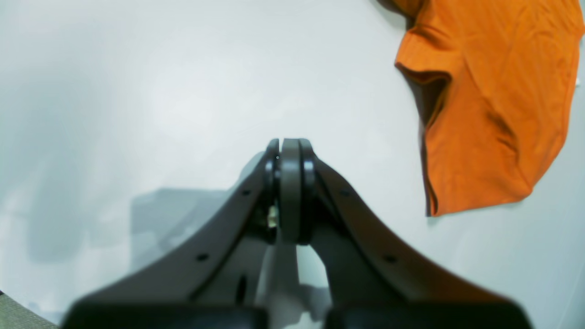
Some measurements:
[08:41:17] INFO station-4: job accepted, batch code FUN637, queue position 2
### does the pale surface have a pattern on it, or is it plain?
it's plain, with just some soft shadows falling on it.

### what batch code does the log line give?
the batch code is FUN637.

### depth of the spot @ (x=493, y=100)
Reply in plain English.
The camera's distance to the spot @ (x=493, y=100) comes out to 21.6 cm.

### Looking at this photo, is point (x=130, y=71) or point (x=427, y=197) farther from where the picture was taken? Reply in plain English.
Comparing how far point (x=130, y=71) and point (x=427, y=197) are from the camera, the farther is point (x=427, y=197).

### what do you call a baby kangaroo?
a baby kangaroo is called a joey.

### Which one is closer up, point (x=54, y=211) or point (x=534, y=242)? Reply in plain English.
Of point (x=54, y=211) and point (x=534, y=242), nearest the camera position is point (x=54, y=211).

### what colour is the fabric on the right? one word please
orange

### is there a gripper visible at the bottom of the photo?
yes, a gripper shows at the bottom edge.

